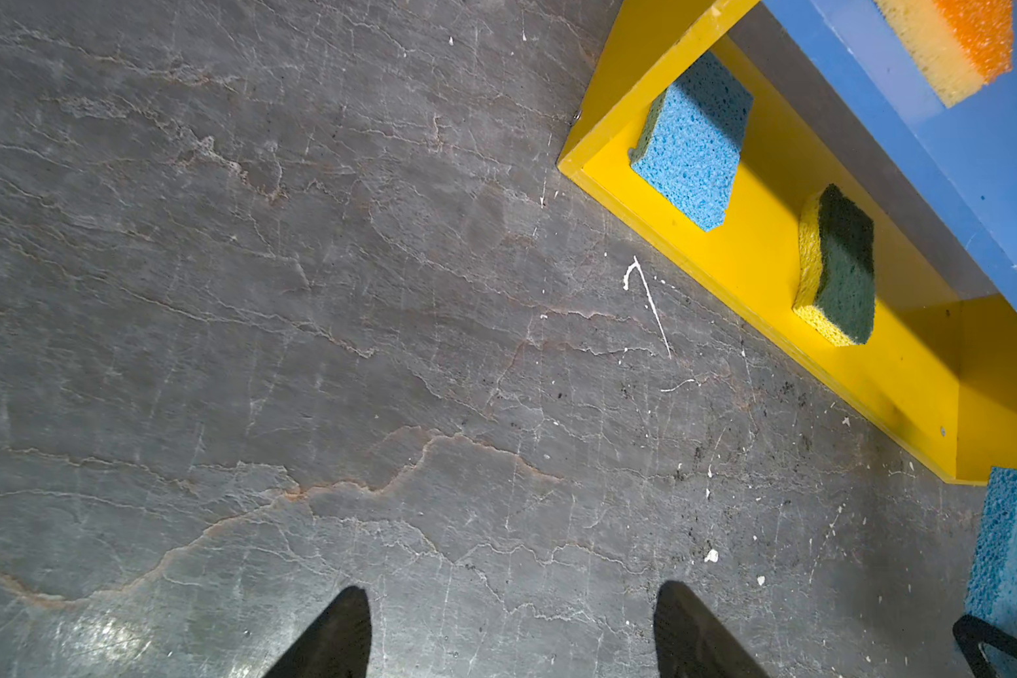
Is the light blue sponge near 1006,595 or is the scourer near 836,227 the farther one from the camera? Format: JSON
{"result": "scourer"}
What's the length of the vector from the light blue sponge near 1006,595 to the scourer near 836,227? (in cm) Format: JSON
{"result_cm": 25.8}
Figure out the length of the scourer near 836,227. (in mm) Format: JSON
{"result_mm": 117}
